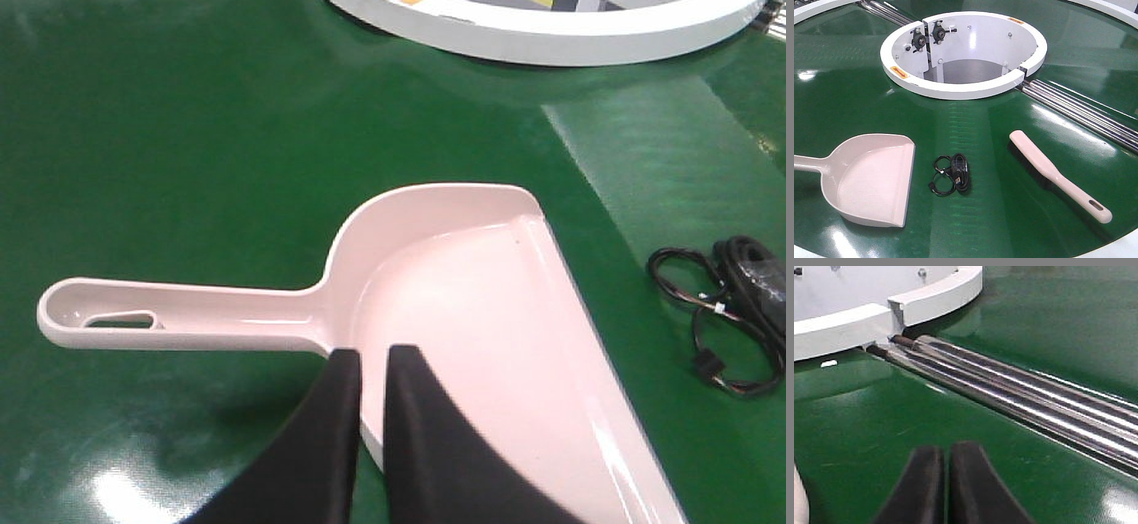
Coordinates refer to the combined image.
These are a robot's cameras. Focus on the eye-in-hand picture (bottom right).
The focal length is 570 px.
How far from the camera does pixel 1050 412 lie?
20.73 inches

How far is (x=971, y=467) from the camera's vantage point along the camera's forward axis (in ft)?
0.383

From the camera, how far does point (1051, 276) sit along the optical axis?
0.953m

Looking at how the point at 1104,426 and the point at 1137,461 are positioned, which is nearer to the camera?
the point at 1137,461

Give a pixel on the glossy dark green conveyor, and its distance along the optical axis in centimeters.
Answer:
[1128,303], 81.7 centimeters

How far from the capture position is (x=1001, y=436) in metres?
0.489

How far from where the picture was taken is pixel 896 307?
27.25 inches

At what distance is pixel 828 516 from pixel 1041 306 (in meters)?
0.508

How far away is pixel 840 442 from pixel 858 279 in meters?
0.695

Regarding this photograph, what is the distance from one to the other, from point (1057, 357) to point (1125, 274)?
0.383 m

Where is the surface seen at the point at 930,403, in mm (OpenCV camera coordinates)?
(-33, 8, 542)

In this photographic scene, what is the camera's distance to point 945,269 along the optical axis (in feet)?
3.140

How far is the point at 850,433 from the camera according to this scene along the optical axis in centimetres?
49.4

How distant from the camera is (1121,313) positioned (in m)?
0.781

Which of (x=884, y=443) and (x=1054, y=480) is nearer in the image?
(x=1054, y=480)

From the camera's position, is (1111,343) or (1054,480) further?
(1111,343)

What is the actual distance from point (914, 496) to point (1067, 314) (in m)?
0.704

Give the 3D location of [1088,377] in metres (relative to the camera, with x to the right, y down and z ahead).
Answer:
(0.127, -0.018, 0.600)
